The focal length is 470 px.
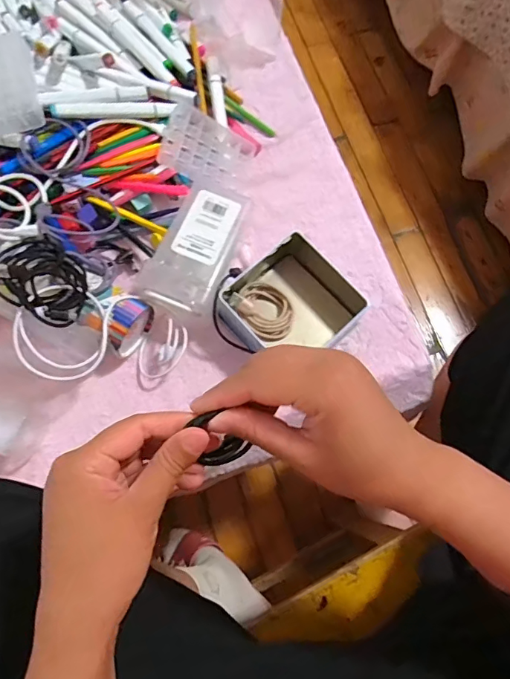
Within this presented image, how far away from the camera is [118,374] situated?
52.0 centimetres

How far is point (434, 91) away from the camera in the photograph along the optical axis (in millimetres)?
1080

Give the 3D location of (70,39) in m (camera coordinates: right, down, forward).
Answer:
(-0.239, -0.389, 0.606)

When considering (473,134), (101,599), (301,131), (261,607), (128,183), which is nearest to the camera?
(101,599)

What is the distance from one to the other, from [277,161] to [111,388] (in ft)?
1.144

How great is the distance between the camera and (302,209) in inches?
23.11

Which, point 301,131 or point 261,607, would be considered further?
point 261,607

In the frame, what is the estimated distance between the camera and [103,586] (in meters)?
0.232

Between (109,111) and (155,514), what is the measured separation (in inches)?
19.02

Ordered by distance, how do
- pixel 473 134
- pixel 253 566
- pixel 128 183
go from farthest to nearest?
pixel 473 134
pixel 253 566
pixel 128 183

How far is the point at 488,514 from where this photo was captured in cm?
26.4

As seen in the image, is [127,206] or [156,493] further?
[127,206]

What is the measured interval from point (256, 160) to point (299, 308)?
20.3 cm

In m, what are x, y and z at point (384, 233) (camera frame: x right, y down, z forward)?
(0.312, -0.254, 1.126)

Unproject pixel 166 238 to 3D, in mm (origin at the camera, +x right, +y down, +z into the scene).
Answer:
(-97, -111, 515)

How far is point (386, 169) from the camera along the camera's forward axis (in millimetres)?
1183

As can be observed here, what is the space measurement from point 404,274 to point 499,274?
21.3cm

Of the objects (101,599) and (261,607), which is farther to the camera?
(261,607)

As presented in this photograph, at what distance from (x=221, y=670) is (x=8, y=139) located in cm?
57.6

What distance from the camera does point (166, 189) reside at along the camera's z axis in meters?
0.549

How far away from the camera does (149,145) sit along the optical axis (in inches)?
22.46

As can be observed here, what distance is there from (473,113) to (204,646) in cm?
112.1

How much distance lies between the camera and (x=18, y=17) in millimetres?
597
